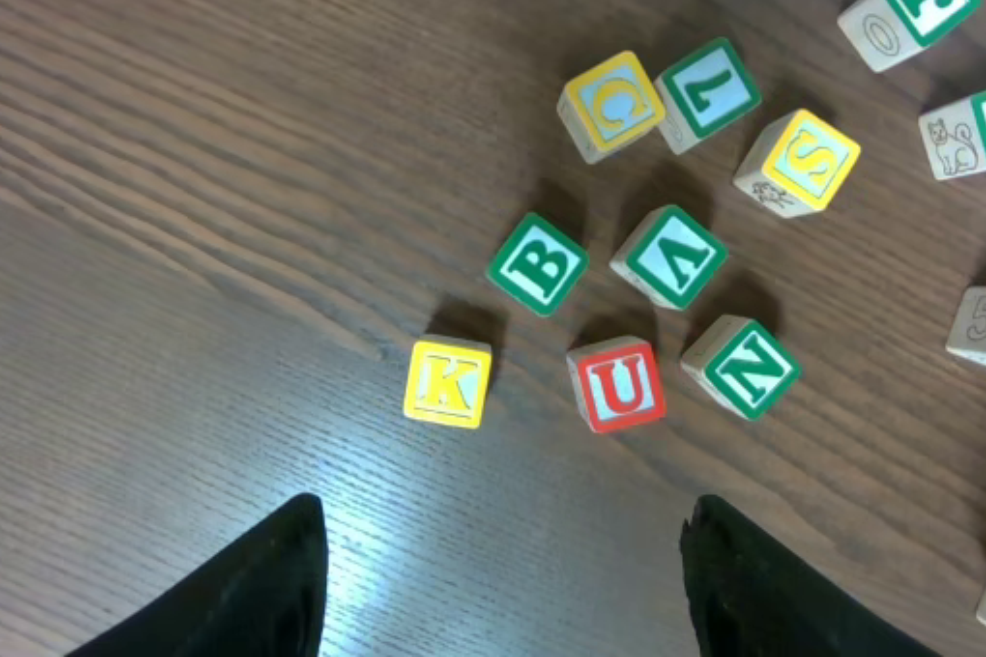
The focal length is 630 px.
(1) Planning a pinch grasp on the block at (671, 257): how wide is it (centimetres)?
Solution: 3.3 centimeters
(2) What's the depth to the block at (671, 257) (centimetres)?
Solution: 24.0 centimeters
